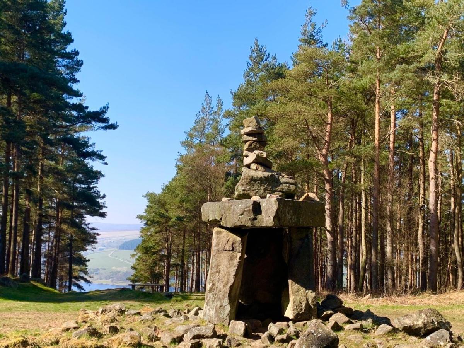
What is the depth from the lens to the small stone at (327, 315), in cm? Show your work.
Opposite edges: (318, 314), (333, 314)
Actual span across the line of sight ≈ 30.3 cm
Span in the image = 333 − 318 = 15 px
Focal length ≈ 410 px
Depth = focal length × actual span ÷ span in the image = 410 × 30.3 ÷ 15 = 828.2 cm
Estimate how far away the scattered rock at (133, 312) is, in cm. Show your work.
Opposite edges: (125, 312), (140, 312)
Actual span across the line of sight ≈ 36.8 cm
Span in the image = 140 − 125 = 15 px
Depth = focal length × actual span ÷ span in the image = 410 × 36.8 ÷ 15 = 1005.9 cm
